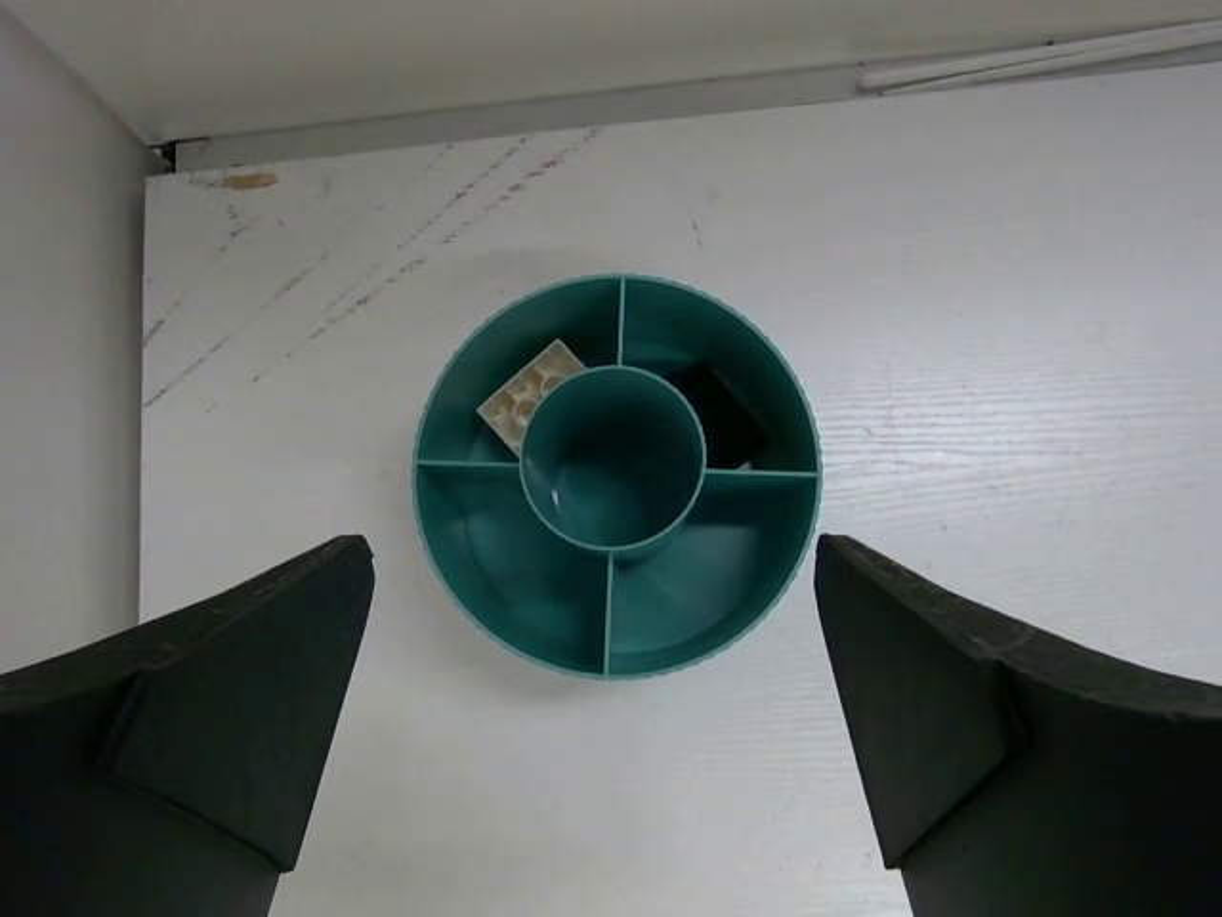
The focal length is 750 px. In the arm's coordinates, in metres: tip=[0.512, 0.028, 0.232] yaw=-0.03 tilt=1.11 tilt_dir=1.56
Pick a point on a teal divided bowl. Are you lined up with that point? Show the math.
Teal divided bowl: at (608, 554)
Going straight down, the gripper lands at: (613, 587)
Error right in the image ≈ -0.001 m
Error up in the image ≈ 0.010 m
Image right, in the arm's axes = (cos(yaw), sin(yaw)) = (cos(-0.03), sin(-0.03)) = (1.000, -0.030)
Image up, in the arm's axes = (-sin(yaw), cos(yaw)) = (0.030, 1.000)
Move = error right × image right + error up × image up = -0.001 × (1.000, -0.030) + 0.010 × (0.030, 1.000) = (-0.001, 0.010) m
Goal = tip + move = (0.512, 0.028) + (-0.001, 0.010) = (0.511, 0.038) m
Distance to move = √((-0.001)² + 0.010²) = 0.010 m
Lined up (within 0.02 m)? 0.010 < 0.02, so yes
